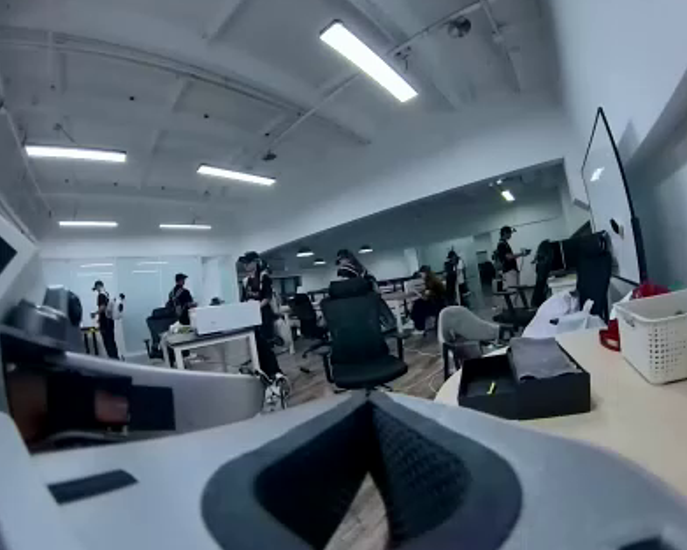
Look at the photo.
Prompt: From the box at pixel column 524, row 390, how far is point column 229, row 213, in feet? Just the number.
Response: 21.9

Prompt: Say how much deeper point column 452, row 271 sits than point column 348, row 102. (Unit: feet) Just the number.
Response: 3.4

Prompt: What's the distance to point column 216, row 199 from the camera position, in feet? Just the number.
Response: 19.6

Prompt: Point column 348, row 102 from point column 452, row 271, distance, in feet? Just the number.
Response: 10.2

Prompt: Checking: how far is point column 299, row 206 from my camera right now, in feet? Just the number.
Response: 17.6

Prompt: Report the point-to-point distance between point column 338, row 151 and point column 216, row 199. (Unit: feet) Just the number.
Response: 10.8

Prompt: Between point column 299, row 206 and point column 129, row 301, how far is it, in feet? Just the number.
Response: 14.0

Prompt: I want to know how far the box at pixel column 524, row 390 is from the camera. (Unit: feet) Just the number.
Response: 1.3

